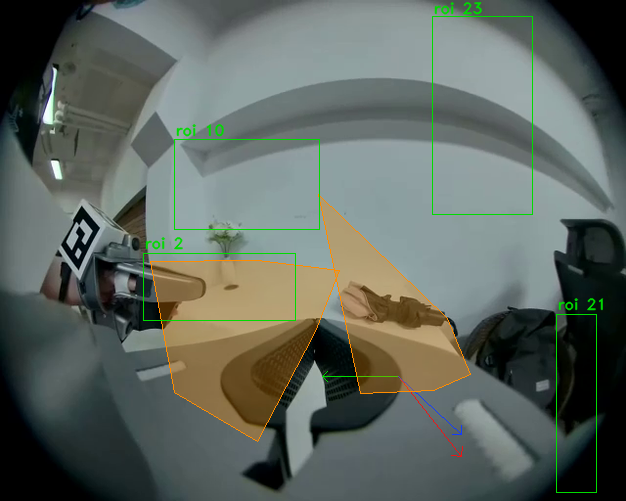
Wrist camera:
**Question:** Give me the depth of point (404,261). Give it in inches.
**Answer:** around 19.4 inches

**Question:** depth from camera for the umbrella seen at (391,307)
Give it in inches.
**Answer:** around 12.3 inches

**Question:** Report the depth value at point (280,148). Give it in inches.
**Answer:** around 21.4 inches

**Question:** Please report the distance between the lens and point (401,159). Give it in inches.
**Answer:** around 17.6 inches

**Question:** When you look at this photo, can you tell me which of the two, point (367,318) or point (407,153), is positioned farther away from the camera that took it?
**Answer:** point (407,153)

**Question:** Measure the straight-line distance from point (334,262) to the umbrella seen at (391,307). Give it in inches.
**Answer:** around 11.0 inches

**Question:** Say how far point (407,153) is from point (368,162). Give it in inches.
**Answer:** around 6.2 inches

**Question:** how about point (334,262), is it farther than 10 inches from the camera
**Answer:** yes

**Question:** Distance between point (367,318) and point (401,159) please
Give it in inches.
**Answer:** around 21.6 inches

